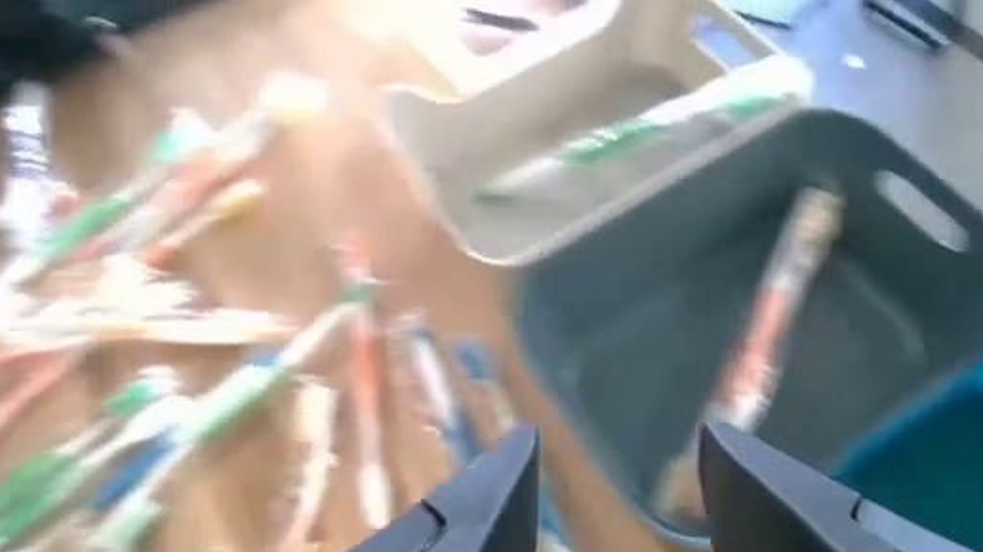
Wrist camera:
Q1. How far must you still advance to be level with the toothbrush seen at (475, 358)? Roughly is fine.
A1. 0.21 m

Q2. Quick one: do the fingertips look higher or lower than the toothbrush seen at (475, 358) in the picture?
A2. lower

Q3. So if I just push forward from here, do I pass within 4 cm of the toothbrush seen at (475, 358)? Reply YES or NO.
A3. NO

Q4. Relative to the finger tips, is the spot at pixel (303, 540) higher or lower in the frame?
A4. lower

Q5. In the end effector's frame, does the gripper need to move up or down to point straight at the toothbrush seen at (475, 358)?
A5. down

